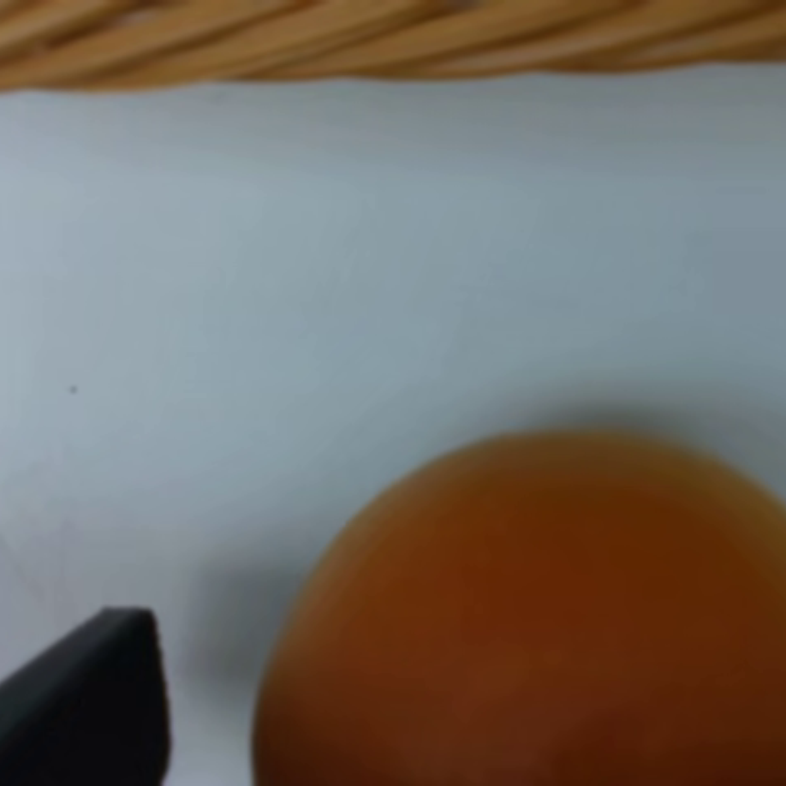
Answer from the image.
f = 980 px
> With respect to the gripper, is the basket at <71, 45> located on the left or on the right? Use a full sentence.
From the hand's current position, the basket at <71, 45> is to the left.
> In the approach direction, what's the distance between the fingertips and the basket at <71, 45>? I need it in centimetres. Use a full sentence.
Along the gripper's pointing direction, the basket at <71, 45> lies ahead of the fingertips by 4.2 cm.
